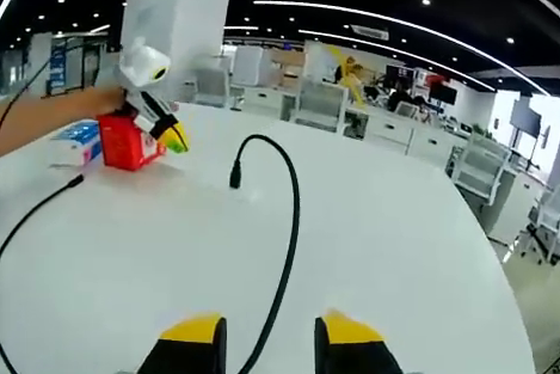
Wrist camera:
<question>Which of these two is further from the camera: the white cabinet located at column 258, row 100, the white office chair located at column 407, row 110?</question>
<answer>The farther one is the white office chair.</answer>
